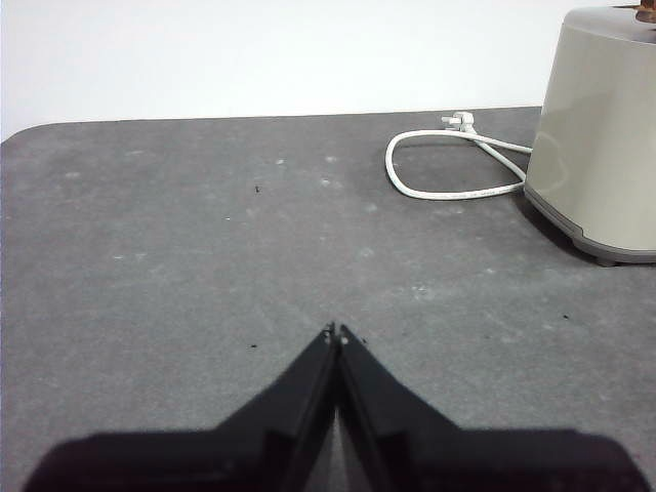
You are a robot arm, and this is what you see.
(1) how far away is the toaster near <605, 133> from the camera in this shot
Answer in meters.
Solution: Roughly 0.344 meters.
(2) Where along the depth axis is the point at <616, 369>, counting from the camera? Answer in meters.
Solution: Roughly 0.291 meters.
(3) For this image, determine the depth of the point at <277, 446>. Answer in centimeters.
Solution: Roughly 6.2 centimeters.
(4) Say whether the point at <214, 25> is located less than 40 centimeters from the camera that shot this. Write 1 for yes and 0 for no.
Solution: 0
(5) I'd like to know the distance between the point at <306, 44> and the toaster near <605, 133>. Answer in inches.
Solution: Roughly 19.3 inches.
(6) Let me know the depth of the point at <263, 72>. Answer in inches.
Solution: Roughly 28.3 inches.
